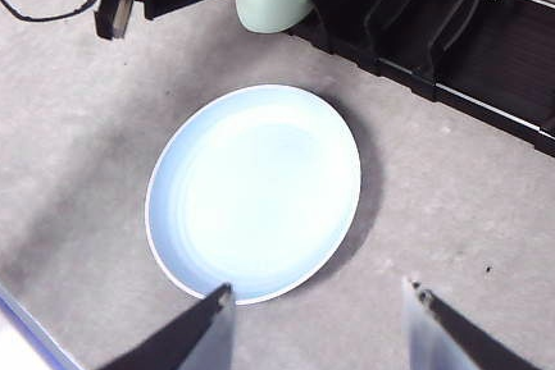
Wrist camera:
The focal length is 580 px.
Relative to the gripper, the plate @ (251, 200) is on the left.
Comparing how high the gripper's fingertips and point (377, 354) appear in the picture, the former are higher.
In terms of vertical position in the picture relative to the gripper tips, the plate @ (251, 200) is further up.
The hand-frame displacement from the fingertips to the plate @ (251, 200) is 0.068 m left, 0.125 m down and 0.359 m forward.
